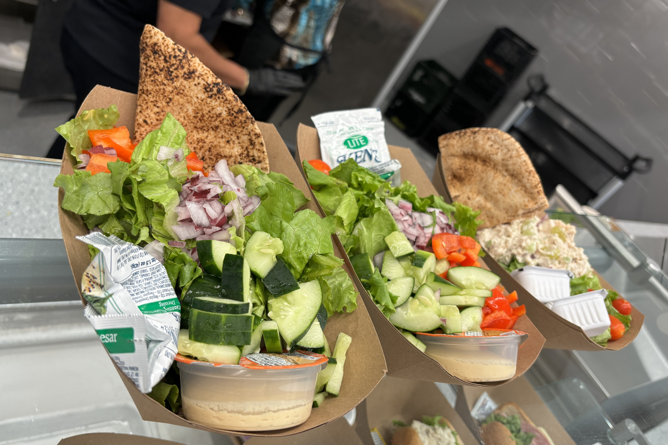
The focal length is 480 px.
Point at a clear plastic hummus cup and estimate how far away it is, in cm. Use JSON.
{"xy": [250, 391], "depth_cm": 21.2}
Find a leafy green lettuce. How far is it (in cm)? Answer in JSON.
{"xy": [85, 125], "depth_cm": 28.7}
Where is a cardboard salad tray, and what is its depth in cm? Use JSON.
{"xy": [347, 323], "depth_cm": 28.6}
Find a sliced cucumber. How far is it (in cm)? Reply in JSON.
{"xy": [296, 311], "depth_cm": 25.8}
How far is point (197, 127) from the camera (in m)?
0.340
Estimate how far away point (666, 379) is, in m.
0.420
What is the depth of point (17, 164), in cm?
31.8
